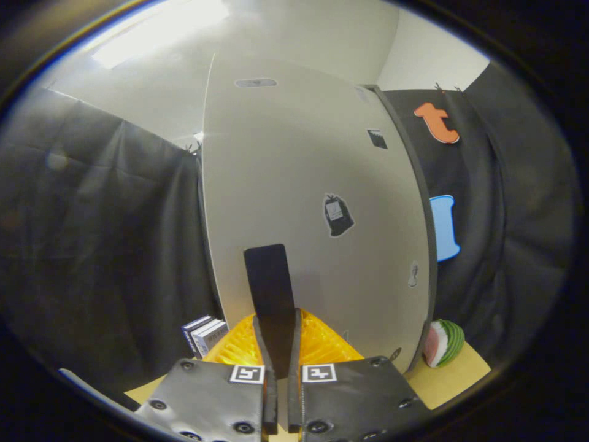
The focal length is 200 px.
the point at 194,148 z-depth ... 116.3 centimetres
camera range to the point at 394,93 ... 72.1 centimetres
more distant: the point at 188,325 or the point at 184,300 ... the point at 184,300
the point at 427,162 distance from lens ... 69.0 centimetres
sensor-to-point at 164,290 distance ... 64.5 centimetres
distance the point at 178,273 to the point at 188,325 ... 31.2 centimetres
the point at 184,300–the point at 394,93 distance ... 152.8 centimetres
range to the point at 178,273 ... 75.0 centimetres
